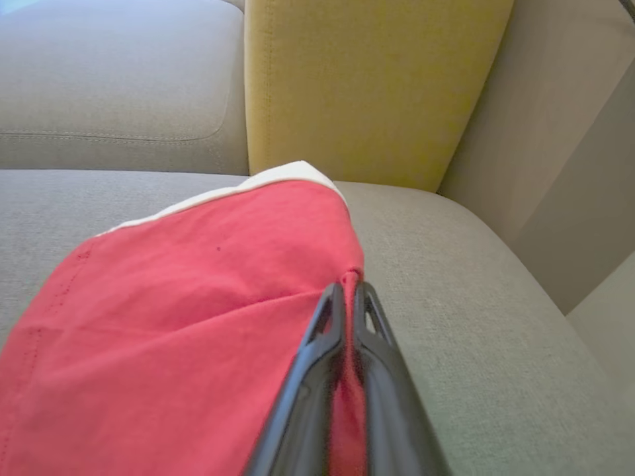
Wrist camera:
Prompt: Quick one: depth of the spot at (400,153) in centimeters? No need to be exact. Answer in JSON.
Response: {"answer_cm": 45}

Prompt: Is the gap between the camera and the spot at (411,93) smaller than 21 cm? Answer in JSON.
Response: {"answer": false}

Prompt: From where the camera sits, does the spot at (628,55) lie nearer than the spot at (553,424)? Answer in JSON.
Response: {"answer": false}

